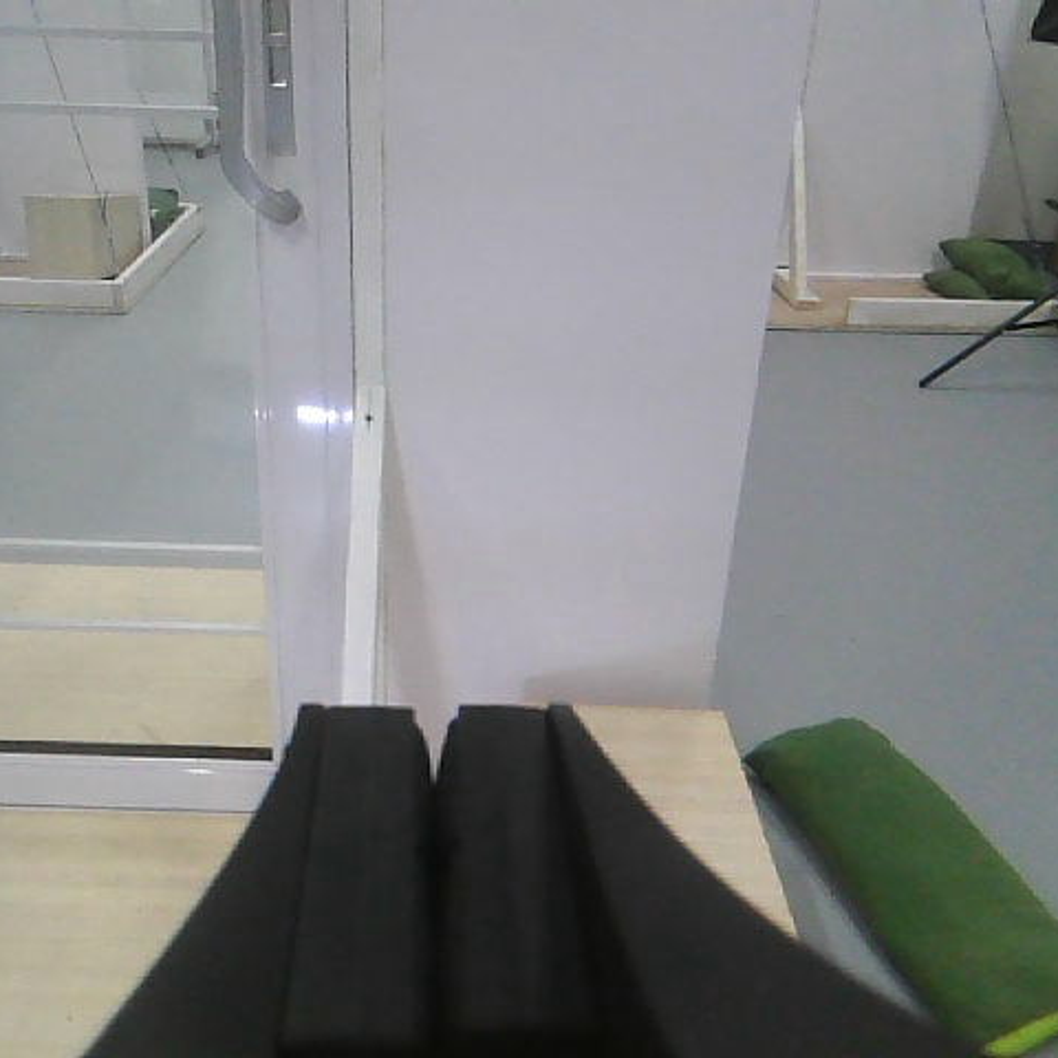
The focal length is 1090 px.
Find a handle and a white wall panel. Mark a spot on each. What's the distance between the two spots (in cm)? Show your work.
Handle: pixel (232, 100), depth ≈ 98.5 cm
White wall panel: pixel (569, 331), depth ≈ 112.0 cm
Difference across the image ≈ 36.9 cm
Depth difference = 112.0 - 98.5 = 13.5 cm
Total distance = √(difference across the image² + depth difference²) = √(36.9² + 13.5²) = 39.3 cm
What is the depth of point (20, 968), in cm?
115.3
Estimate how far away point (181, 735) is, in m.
1.36
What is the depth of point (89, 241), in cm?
111.2
